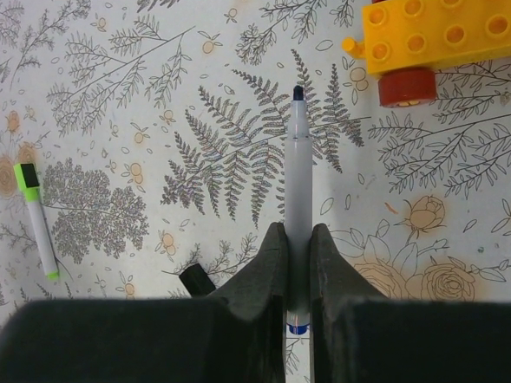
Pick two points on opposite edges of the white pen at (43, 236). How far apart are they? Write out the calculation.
Actual size ≈ 10.6 cm
Edges: (22, 163), (56, 278)
Size in the image = √((56 − 22)² + (278 − 163)²) = 120 px
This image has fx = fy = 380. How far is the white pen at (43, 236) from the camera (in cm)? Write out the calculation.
Depth = focal length × actual size ÷ size in the image = 380 × 10.6 ÷ 120 = 33.6 cm
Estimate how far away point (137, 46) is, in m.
0.274
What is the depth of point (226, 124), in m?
0.246
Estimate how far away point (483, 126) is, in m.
0.182
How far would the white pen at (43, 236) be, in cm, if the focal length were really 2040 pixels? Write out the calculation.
Depth = focal length × actual size ÷ size in the image = 2040 × 10.6 ÷ 120 = 180.2 cm
